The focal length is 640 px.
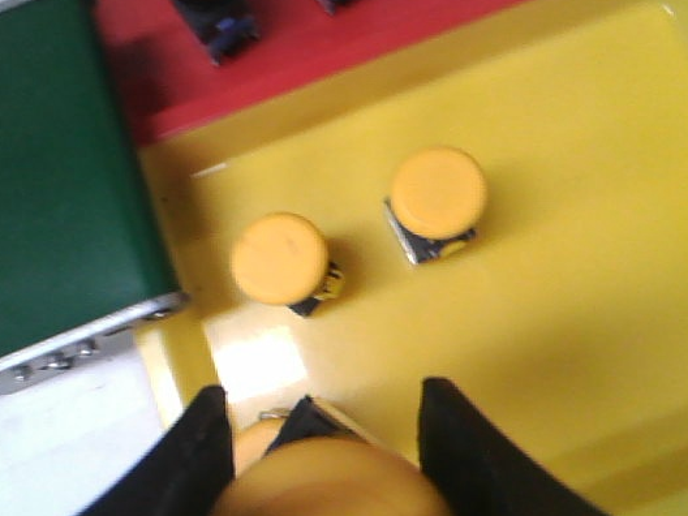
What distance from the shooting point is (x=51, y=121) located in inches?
10.68

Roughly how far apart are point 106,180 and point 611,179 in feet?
0.789

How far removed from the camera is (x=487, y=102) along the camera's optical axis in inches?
13.22

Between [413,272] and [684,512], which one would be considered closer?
[684,512]

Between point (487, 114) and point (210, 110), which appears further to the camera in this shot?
point (487, 114)

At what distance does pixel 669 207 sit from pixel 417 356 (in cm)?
14.3

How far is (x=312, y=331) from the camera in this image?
319 millimetres

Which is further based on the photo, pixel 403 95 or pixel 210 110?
pixel 403 95

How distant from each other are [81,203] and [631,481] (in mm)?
266

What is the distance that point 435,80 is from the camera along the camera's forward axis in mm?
337

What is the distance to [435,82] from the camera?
1.107 feet

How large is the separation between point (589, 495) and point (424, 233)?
14.3cm

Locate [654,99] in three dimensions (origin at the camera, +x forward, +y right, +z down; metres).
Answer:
(0.334, 0.157, -0.080)

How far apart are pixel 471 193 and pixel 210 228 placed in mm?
141

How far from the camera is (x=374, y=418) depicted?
31.1 cm

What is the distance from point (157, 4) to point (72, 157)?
125 millimetres

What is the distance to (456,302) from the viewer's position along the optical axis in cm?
31.9

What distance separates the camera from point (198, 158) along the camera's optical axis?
1.062 ft

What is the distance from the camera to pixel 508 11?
12.38 inches

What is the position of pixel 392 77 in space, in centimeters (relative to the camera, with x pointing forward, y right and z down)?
(32.3, 2.4, -9.0)

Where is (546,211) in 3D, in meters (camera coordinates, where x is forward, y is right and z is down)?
(0.325, 0.101, -0.023)

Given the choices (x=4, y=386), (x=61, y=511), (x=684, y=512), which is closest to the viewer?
(x=684, y=512)

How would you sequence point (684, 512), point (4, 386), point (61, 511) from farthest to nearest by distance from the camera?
point (61, 511) → point (4, 386) → point (684, 512)
